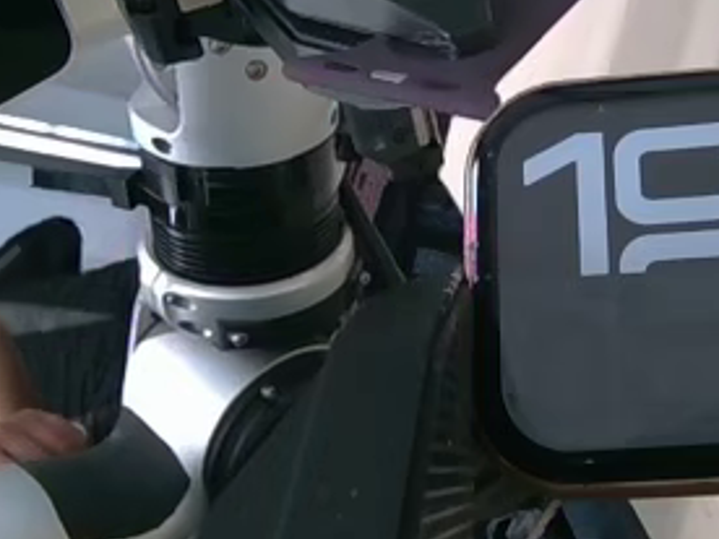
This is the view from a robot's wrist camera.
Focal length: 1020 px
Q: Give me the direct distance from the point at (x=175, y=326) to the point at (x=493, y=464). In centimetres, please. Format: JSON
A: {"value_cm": 25.0}
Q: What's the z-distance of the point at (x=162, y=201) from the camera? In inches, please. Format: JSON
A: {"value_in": 11.6}
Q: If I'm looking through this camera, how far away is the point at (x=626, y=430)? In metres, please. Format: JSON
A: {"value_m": 0.088}
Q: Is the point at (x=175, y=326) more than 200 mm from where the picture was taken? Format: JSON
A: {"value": true}
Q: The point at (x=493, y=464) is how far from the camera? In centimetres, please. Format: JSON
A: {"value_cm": 9.0}
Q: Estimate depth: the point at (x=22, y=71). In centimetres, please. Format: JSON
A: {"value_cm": 18.2}
